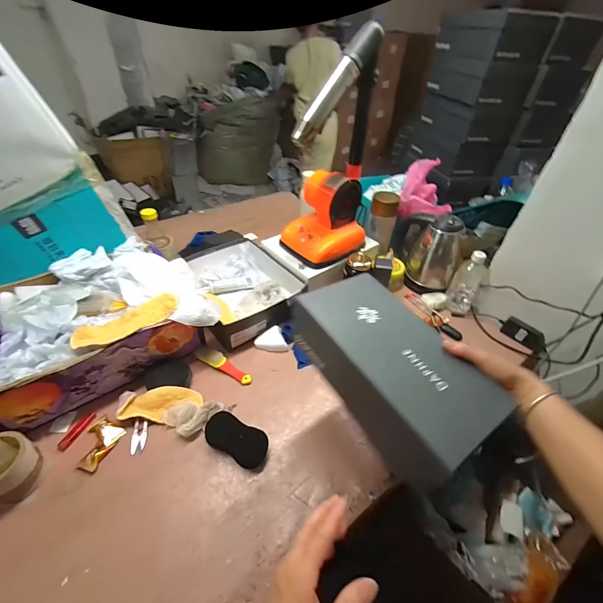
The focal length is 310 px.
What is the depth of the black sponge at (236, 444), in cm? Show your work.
Opposite edges: (206, 423), (267, 456)
True span ≈ 13.5 cm
Span in pixels = √((267 - 206)² + (456 - 423)²) = 69 px
Distance from the camera = focal length × true span / span in pixels = 310 × 13.5 / 69 = 60.7 cm
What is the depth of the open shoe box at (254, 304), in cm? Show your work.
Opposite edges: (209, 328), (306, 284)
True span ≈ 30.7 cm
Span in pixels = √((306 - 209)² + (328 - 284)²) = 107 px
Distance from the camera = focal length × true span / span in pixels = 310 × 30.7 / 107 = 88.9 cm
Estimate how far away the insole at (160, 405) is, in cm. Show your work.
Opposite edges: (116, 413), (203, 398)
True span ≈ 18.4 cm
Span in pixels = √((203 - 116)² + (413 - 398)²) = 88 px
Distance from the camera = focal length × true span / span in pixels = 310 × 18.4 / 88 = 64.8 cm
